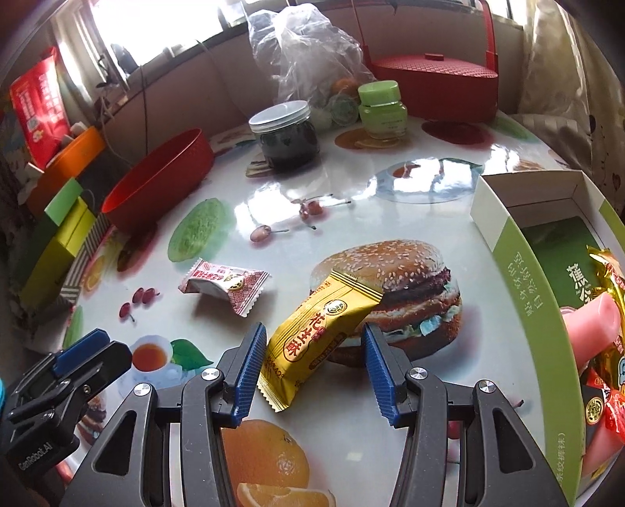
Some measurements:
How wide is the gold snack packet located at <331, 314>, so I know how far to open the claw in centimetres? 2.8
Taking depth into account, what's the distance between the white-red wrapper located at <239, 286> and the gold snack packet located at <331, 314> in centimetres? 6.9
Nearer to camera: the white-red wrapper located at <239, 286>, or the gold snack packet located at <331, 314>? gold snack packet
